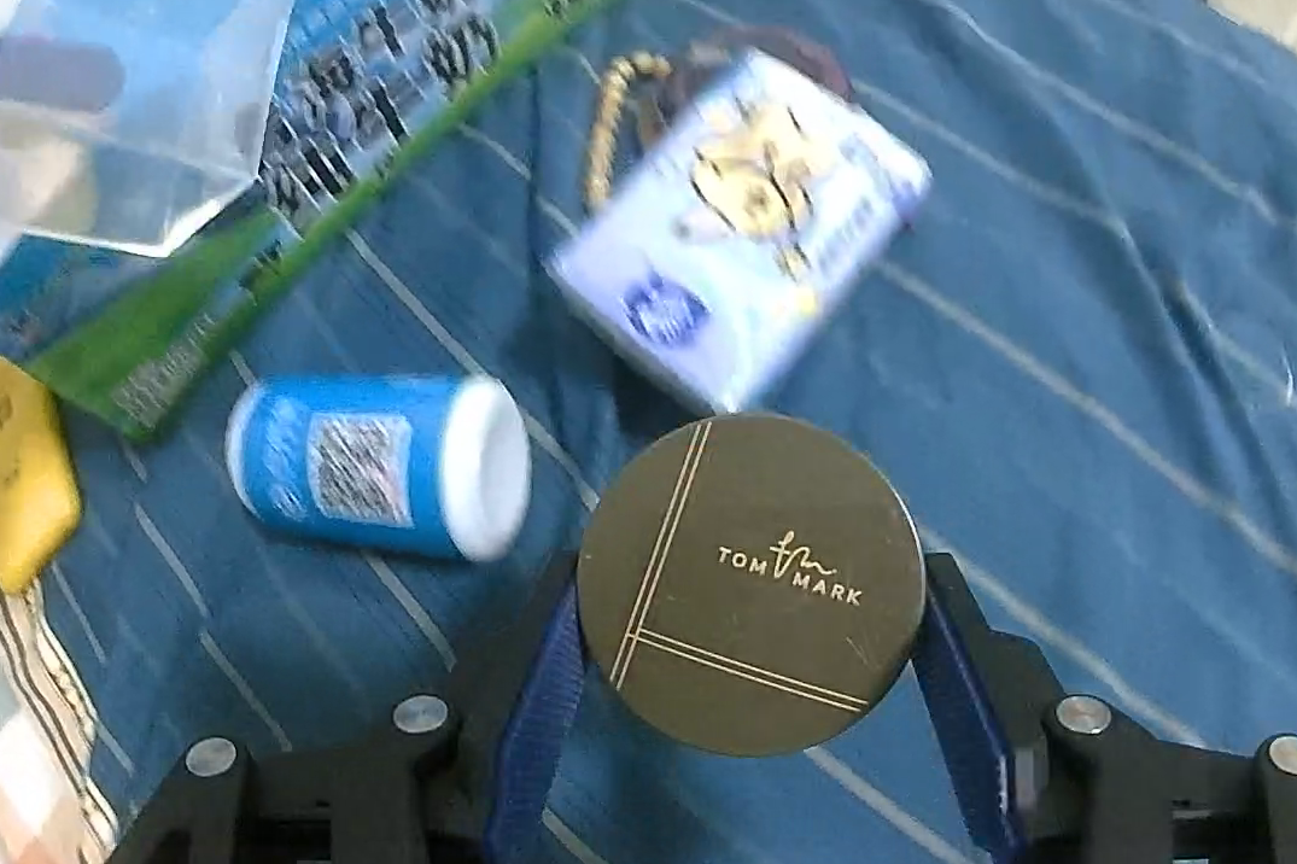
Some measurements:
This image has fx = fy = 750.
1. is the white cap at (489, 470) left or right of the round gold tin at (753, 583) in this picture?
Left.
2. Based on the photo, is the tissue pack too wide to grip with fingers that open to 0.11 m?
Nope.
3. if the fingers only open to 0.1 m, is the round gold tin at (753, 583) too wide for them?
Nope.
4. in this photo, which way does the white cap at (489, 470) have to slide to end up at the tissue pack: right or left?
Right.
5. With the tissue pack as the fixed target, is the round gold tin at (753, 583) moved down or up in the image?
Up.
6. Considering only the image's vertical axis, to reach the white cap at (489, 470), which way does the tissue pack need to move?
Down.
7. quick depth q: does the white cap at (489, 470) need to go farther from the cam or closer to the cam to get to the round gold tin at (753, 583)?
Closer.
